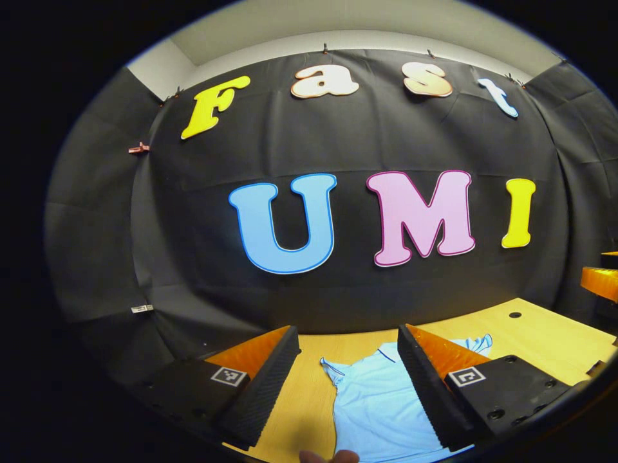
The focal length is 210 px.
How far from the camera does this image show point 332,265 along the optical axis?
23.87 inches

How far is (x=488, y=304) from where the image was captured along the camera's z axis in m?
0.514

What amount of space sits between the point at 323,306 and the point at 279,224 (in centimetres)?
33.5

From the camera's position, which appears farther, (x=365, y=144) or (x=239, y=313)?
(x=239, y=313)

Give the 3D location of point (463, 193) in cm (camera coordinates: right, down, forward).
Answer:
(47.6, -14.1, 50.2)

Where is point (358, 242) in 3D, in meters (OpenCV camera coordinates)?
(0.145, 0.037, 0.585)

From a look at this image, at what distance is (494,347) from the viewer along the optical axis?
30.0 cm

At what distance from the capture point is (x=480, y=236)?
504 millimetres

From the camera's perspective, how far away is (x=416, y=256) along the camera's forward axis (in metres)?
0.561

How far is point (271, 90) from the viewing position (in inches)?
24.46

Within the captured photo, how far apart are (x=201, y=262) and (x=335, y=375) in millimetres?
591

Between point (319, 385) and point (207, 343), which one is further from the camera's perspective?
point (207, 343)

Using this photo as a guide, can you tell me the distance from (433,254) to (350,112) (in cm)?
59.7

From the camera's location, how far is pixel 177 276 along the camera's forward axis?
2.105 feet

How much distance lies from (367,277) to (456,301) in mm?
353

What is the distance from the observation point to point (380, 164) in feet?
1.825

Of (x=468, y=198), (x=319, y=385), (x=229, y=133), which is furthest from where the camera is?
(x=229, y=133)

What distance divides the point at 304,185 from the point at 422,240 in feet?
1.311

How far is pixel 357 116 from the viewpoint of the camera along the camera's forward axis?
1.862 feet

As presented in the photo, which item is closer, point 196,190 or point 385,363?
point 385,363

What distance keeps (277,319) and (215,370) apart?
2.225 ft

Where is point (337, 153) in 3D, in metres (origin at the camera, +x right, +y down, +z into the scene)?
(0.078, -0.269, 0.577)

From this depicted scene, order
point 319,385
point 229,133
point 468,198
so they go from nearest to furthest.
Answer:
point 319,385, point 468,198, point 229,133
